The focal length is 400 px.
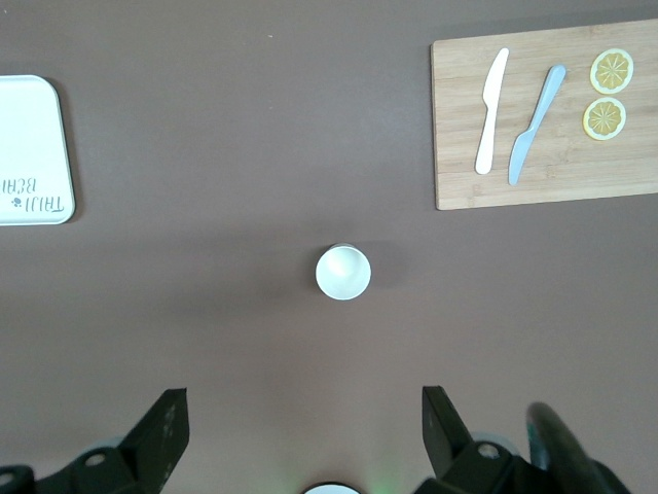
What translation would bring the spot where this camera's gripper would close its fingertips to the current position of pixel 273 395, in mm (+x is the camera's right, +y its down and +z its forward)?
(-88, 192, 517)

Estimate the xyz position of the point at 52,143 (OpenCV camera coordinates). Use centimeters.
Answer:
(-42.2, -15.9, 59.7)

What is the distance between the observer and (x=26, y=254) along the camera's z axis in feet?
2.092

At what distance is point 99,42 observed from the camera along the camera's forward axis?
1.879 feet

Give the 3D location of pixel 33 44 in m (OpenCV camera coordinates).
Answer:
(-0.434, -0.297, 0.575)

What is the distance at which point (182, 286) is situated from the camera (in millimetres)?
644

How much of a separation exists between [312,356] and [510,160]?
1.440 ft

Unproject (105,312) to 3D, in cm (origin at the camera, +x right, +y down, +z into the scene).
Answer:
(-37.5, 10.6, 65.5)

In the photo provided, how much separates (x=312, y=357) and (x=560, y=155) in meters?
0.499

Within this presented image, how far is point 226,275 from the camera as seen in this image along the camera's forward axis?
25.18 inches

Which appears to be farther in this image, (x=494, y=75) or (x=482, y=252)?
(x=482, y=252)

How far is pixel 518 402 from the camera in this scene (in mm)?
676

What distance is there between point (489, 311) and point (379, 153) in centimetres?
30.9

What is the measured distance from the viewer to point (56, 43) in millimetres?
574

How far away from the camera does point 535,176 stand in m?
0.594

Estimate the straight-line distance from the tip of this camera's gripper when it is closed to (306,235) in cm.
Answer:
46.9

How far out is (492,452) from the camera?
102 mm

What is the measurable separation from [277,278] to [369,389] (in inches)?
9.74

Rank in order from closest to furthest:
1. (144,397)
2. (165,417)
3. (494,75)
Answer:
(165,417) < (494,75) < (144,397)

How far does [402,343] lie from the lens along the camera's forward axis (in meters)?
0.658

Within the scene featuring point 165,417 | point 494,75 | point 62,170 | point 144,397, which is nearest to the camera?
point 165,417

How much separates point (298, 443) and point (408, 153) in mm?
525

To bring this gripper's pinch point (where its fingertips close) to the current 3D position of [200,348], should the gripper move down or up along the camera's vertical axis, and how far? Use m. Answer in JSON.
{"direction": "down", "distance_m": 0.107}

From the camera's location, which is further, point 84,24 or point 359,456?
point 359,456

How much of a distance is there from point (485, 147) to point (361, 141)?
18.4cm

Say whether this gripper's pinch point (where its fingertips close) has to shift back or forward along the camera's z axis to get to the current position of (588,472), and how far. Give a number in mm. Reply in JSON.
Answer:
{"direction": "back", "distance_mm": 73}

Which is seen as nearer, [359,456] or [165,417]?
[165,417]
